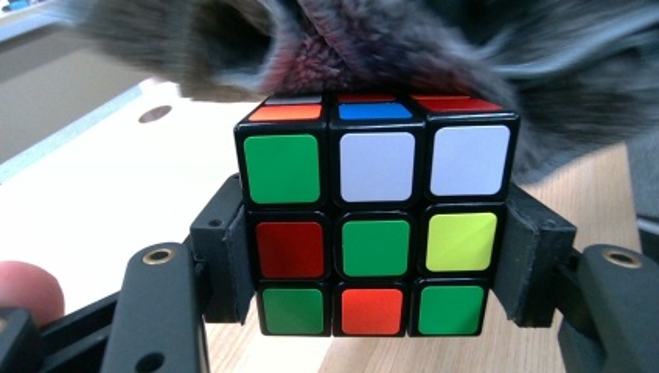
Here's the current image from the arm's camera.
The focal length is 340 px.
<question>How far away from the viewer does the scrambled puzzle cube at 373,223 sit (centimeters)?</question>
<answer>About 8.1 centimeters</answer>
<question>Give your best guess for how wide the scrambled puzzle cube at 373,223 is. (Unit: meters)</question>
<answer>About 0.061 meters</answer>
